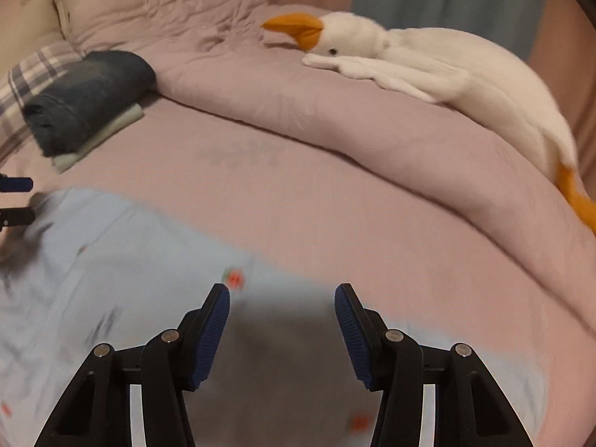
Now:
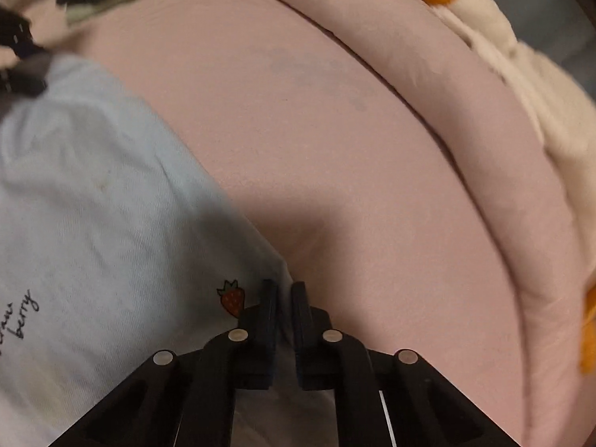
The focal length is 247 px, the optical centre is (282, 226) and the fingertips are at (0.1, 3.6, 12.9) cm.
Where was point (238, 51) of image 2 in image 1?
[186, 162]
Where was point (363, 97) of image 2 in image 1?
[276, 155]
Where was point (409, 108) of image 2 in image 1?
[309, 145]
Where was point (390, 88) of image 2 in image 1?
[292, 139]
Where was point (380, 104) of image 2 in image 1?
[288, 154]
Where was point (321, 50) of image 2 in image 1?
[239, 137]
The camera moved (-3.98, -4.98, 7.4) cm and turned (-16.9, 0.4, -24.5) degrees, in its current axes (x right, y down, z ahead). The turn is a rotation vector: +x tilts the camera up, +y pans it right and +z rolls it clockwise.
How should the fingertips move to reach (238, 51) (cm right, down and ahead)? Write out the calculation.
Match in image 1: (186, 162)
Lens distortion: too large to triangulate
Depth ~ 14.6 cm
Right of the camera ~ -3.2 cm
Down from the camera ~ -12.8 cm
Offset = (right, down, depth) - fingertips = (-3.2, -12.8, 14.6) - (0.1, 3.6, 12.9) = (-3.3, -16.4, 1.7) cm
Between the fingers? no
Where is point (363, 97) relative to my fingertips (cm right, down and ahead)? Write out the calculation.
Match in image 1: (276, 155)
Lens distortion: too large to triangulate
Depth ~ 16.6 cm
Right of the camera ~ 6.3 cm
Down from the camera ~ -10.0 cm
Offset = (right, down, depth) - fingertips = (6.3, -10.0, 16.6) - (0.1, 3.6, 12.9) = (6.2, -13.6, 3.7) cm
Between the fingers? no
